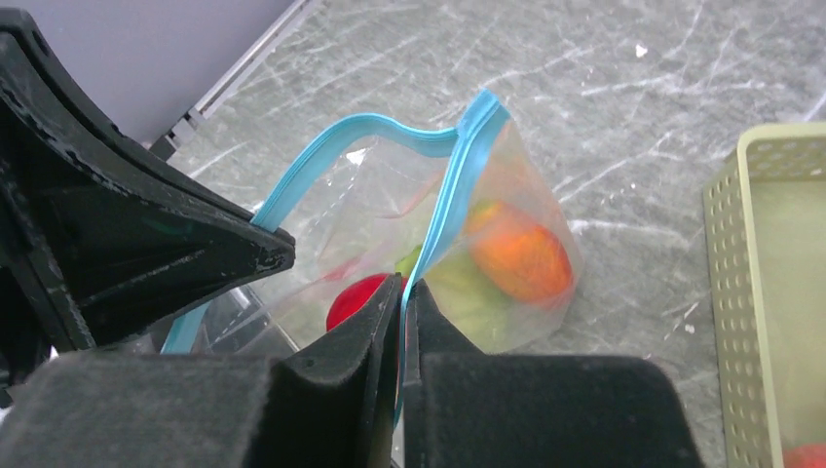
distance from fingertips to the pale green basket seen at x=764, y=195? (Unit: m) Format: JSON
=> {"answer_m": 0.357}
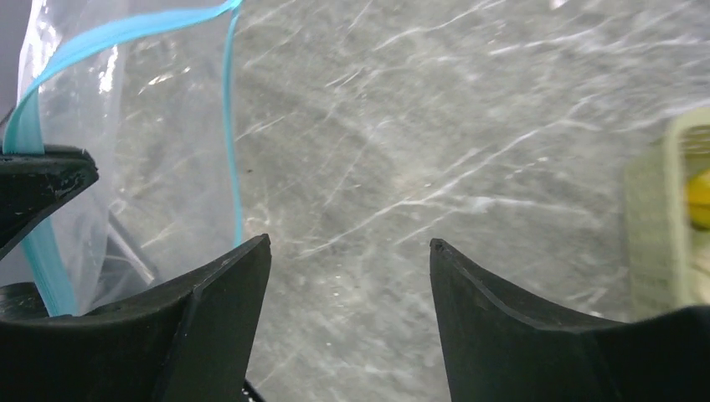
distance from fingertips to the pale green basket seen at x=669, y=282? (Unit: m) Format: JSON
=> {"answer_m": 0.198}
